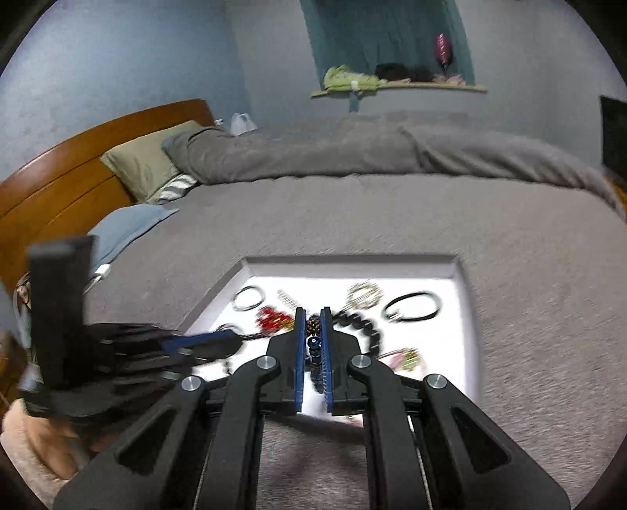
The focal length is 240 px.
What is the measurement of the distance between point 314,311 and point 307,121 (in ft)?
3.963

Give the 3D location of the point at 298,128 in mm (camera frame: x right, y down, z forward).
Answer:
(-56, -626, 1052)

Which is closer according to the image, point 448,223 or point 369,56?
point 448,223

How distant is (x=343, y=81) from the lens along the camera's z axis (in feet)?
5.538

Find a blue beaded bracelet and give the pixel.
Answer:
(314, 347)

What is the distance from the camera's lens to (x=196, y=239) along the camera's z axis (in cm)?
52.3

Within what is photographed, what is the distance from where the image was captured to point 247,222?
1.748 ft

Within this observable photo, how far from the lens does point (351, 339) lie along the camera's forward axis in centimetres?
9.7

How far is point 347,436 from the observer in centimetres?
14.2

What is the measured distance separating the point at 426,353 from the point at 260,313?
7.66 inches

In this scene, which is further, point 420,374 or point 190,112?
point 190,112

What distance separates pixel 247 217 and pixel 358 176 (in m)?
0.324

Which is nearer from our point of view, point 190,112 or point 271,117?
point 190,112

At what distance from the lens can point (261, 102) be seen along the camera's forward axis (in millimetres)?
2030

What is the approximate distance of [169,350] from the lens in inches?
5.61

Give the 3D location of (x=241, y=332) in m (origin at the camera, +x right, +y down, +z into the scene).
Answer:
(-0.081, 0.087, 0.266)

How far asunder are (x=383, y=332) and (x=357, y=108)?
2164mm

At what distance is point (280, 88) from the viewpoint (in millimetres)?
1904
